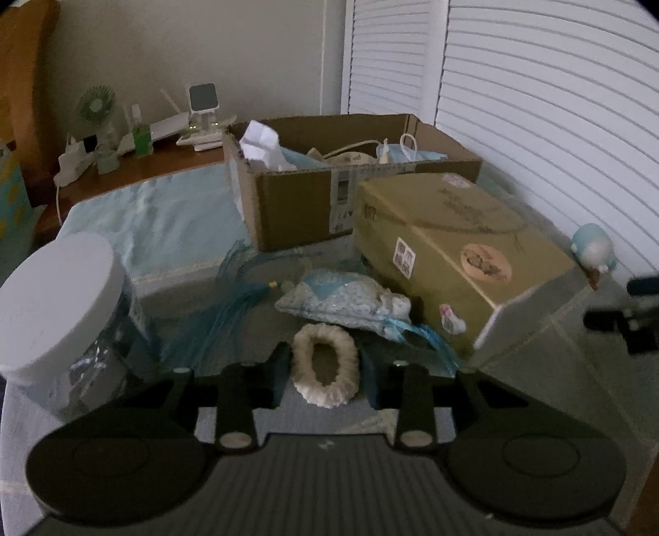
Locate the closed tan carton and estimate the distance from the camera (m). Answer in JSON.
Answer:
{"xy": [453, 243], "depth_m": 0.149}

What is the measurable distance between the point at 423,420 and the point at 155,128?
0.850 m

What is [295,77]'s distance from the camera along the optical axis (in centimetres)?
78.4

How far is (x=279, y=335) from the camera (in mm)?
178

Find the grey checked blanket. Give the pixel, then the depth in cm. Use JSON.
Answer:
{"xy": [556, 351], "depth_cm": 16.6}

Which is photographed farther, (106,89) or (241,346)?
(106,89)

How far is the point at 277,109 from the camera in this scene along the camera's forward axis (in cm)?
83.2

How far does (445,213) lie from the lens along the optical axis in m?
0.172

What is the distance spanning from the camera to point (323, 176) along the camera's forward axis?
0.205 meters

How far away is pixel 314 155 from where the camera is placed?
0.934 ft

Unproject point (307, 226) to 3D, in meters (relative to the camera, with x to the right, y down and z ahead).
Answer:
(-0.015, -0.037, 0.232)

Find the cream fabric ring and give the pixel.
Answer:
(325, 371)

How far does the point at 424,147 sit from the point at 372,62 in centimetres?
49.6

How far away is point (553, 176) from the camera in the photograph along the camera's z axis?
294 millimetres

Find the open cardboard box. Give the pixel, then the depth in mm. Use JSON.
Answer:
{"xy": [300, 202], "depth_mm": 214}

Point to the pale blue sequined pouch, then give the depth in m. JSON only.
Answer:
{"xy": [342, 303], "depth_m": 0.168}

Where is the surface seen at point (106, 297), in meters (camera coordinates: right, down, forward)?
(-0.097, 0.010, 0.110)

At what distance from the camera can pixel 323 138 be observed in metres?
0.323

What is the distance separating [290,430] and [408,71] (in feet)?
2.191

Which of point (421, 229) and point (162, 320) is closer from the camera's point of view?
point (421, 229)

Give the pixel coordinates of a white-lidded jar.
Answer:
(53, 297)

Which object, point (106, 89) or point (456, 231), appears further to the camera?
point (106, 89)

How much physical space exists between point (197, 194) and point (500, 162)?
1.329 ft
